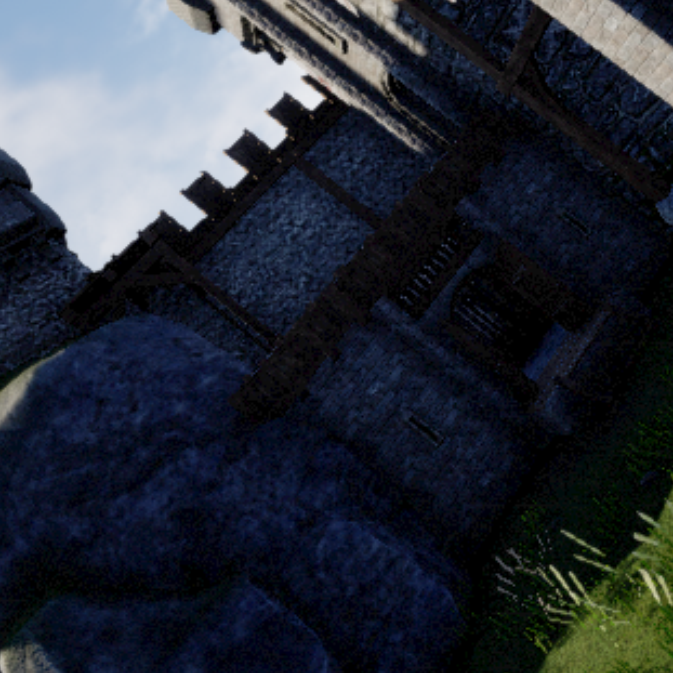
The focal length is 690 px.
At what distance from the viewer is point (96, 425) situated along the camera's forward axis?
15.3 m

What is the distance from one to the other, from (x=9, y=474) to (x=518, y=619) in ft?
34.0

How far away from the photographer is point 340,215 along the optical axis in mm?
23032

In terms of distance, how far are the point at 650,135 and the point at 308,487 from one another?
34.4 feet

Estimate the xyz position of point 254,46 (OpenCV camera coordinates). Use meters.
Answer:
(-2.74, -9.74, 22.70)

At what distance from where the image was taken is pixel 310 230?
22.9 metres

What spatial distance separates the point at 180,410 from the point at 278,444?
7.09ft

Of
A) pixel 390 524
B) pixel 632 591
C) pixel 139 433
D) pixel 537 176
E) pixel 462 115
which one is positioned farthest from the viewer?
pixel 462 115

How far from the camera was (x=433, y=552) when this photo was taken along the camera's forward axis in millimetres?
13746

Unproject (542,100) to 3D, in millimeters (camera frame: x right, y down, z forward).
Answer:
(3998, -4592, 12546)

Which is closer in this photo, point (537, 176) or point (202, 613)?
point (202, 613)

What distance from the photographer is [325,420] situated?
15.0 m

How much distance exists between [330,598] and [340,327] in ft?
17.1

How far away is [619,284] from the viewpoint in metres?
15.6

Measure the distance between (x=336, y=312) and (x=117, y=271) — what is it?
714 centimetres

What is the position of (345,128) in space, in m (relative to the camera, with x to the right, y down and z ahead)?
(0.32, -7.25, 23.53)

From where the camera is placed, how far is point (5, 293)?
66.1ft

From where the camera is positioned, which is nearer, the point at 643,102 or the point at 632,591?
the point at 632,591

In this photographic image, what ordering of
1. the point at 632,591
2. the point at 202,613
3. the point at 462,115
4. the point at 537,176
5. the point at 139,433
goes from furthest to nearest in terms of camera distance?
the point at 462,115
the point at 537,176
the point at 139,433
the point at 202,613
the point at 632,591

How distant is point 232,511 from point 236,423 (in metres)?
1.83

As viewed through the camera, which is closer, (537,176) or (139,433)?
(139,433)

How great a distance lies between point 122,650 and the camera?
12.4 meters

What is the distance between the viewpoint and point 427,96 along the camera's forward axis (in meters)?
17.3
